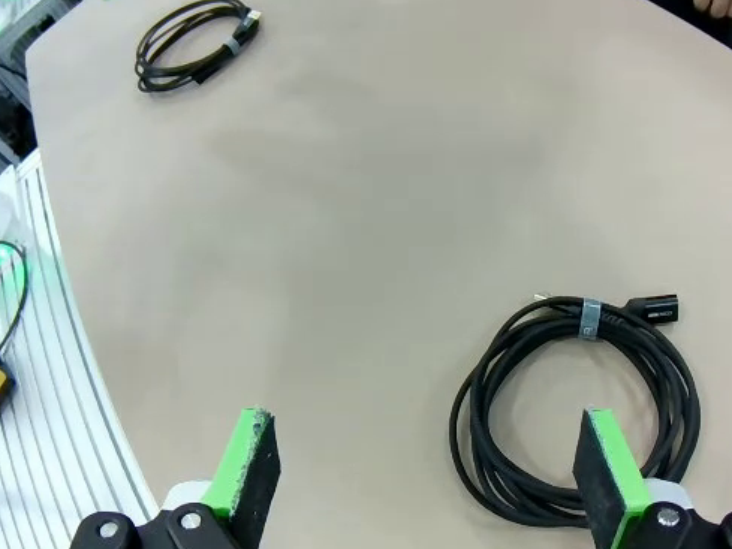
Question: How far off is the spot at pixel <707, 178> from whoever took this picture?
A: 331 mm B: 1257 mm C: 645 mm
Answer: A

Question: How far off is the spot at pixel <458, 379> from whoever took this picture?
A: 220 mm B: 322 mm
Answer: B

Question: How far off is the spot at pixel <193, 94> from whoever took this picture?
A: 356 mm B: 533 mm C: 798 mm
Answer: B

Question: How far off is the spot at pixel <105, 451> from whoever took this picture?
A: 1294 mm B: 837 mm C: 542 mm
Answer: C

